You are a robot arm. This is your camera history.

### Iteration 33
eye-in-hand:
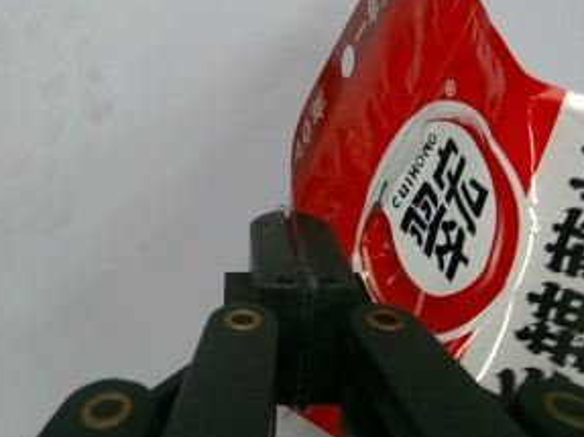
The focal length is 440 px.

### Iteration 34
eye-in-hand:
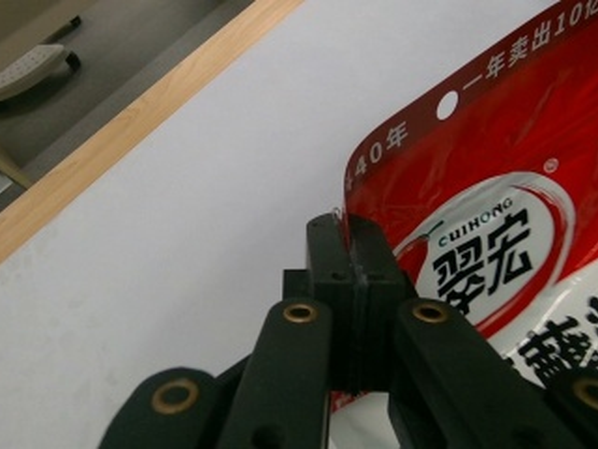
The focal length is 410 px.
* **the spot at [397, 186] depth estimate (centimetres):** 12
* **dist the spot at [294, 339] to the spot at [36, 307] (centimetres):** 31
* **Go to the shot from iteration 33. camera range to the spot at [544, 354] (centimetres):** 15
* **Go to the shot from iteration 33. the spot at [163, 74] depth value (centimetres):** 20
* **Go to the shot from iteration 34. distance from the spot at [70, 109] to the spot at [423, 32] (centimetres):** 153
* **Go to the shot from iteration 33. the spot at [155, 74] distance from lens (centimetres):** 20
